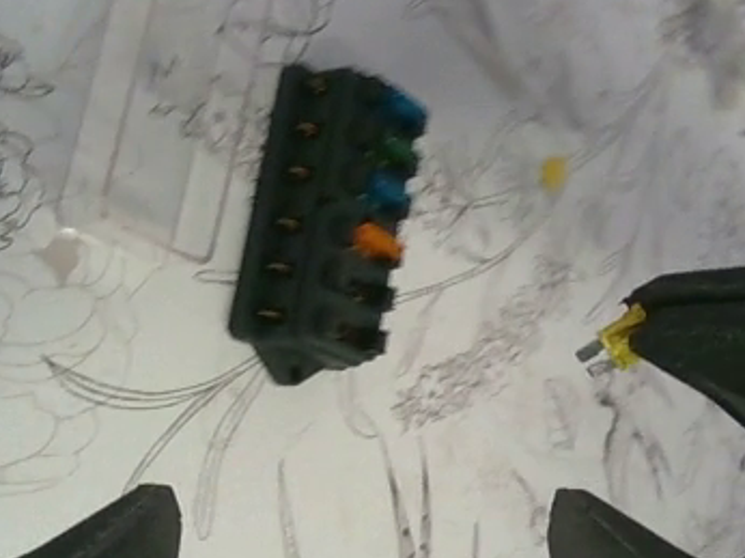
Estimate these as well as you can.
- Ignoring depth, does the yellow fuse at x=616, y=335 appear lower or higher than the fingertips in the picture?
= higher
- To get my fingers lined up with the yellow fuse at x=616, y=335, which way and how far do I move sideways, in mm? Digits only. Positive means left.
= -65
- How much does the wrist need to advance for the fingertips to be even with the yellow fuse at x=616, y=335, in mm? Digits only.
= 59
